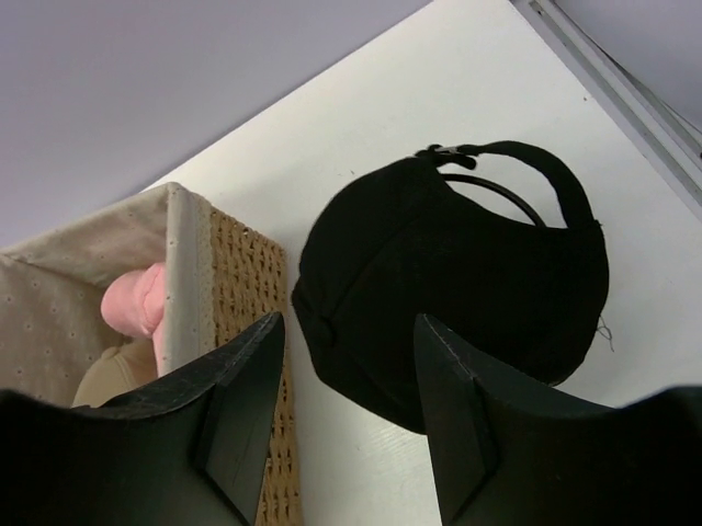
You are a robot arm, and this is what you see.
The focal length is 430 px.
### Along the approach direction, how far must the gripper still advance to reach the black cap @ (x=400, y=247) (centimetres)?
5.3 centimeters

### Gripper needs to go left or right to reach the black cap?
right

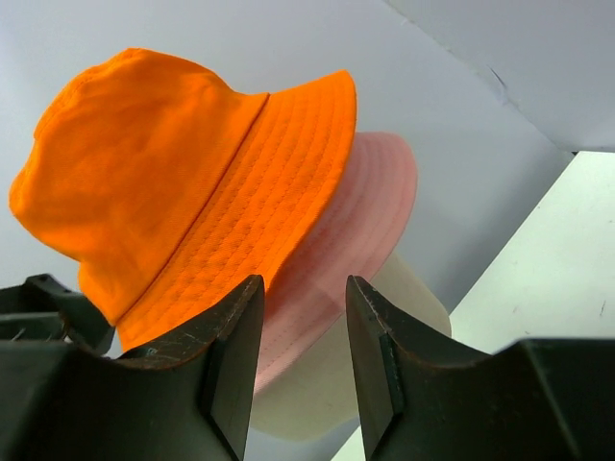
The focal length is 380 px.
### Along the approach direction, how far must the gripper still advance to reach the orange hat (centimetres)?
6.5 centimeters

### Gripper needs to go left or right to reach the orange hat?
left

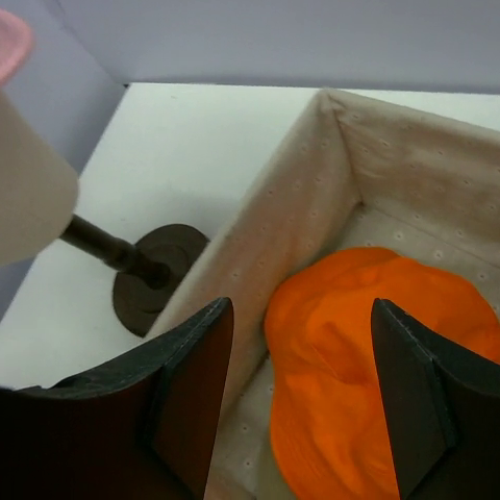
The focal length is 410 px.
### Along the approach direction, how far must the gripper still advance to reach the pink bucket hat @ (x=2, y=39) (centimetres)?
17.8 centimeters

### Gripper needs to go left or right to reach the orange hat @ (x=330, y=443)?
right

